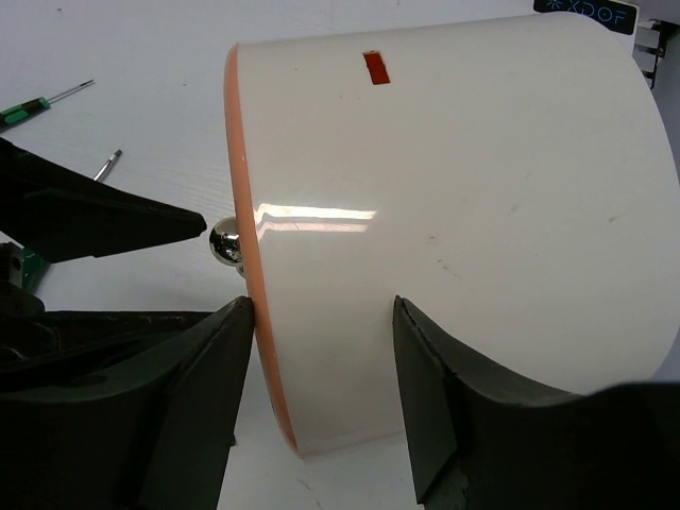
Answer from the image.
### I'm aiming for the screwdriver at pixel <22, 112>: left or right from here?
left

### How far does the arm still need to advance before the fingertips are even with the screwdriver at pixel <22, 112>, in cm?
about 28 cm

